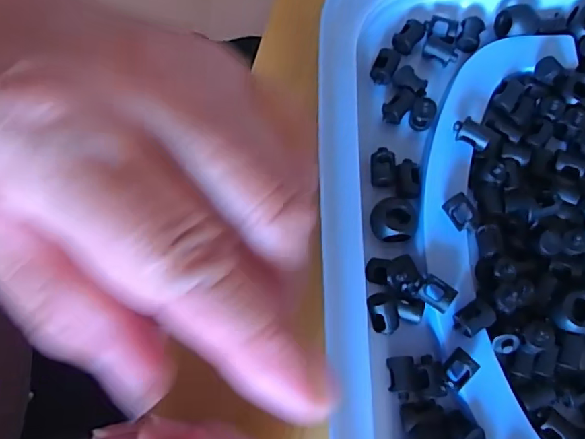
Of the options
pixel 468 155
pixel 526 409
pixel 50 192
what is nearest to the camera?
pixel 50 192

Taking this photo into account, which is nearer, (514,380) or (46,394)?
(514,380)

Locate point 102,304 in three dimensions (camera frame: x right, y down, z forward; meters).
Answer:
(-0.041, 0.018, 0.117)

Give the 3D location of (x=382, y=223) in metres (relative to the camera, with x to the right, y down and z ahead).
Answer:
(0.034, 0.001, 0.197)

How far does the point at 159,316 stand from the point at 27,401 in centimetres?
16.4

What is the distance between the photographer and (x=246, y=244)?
10.7 centimetres

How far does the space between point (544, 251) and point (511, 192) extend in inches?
1.05

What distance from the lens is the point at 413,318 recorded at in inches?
7.52

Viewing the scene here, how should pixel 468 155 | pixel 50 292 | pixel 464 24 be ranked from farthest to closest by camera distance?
pixel 464 24
pixel 468 155
pixel 50 292

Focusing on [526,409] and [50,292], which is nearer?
[50,292]

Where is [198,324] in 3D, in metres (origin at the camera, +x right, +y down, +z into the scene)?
(-0.018, 0.020, 0.101)

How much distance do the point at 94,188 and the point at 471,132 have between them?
0.493 feet

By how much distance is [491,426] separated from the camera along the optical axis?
17.6 centimetres

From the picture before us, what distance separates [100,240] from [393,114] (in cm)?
14.8

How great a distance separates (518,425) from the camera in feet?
0.578

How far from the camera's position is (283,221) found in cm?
10.8

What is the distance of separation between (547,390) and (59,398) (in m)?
0.201

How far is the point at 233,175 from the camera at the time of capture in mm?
106

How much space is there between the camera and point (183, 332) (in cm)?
10.3

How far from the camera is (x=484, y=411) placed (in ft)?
0.581

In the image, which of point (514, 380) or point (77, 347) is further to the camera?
point (514, 380)

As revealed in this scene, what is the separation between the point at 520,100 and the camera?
21.1 centimetres

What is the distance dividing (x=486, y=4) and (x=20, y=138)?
0.672 ft
